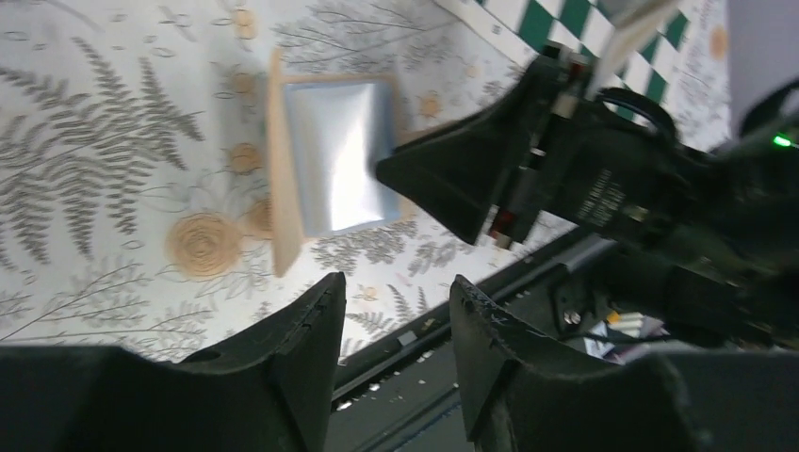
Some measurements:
Which way must you shift to be aligned with the green-white chequered board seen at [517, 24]: left or right?
Answer:
right
How far ahead, along the approach direction, is the green-white chequered board from the gripper fingers in m?
Answer:
0.26
